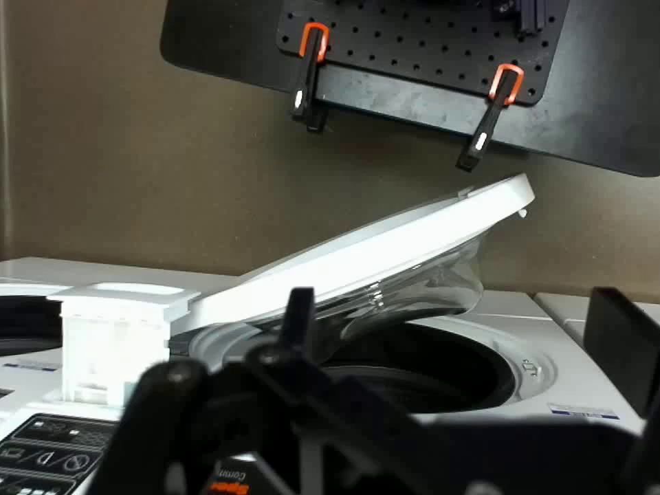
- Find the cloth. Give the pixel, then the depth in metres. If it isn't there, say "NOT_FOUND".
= NOT_FOUND
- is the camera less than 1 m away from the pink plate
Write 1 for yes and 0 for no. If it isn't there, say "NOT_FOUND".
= NOT_FOUND
